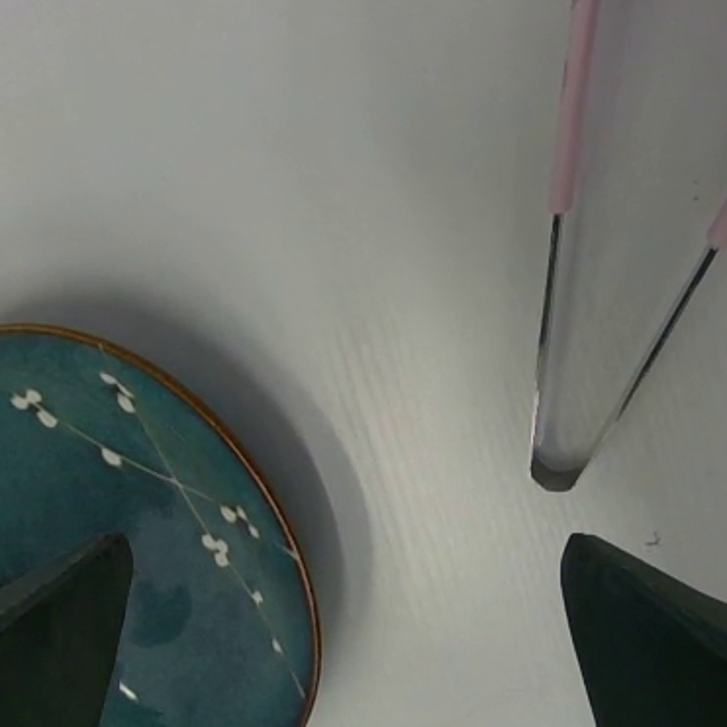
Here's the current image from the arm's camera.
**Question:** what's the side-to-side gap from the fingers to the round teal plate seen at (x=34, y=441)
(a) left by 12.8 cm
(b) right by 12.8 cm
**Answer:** a

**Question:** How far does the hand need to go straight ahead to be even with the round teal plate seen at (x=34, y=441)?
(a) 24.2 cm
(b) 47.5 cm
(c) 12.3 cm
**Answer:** c

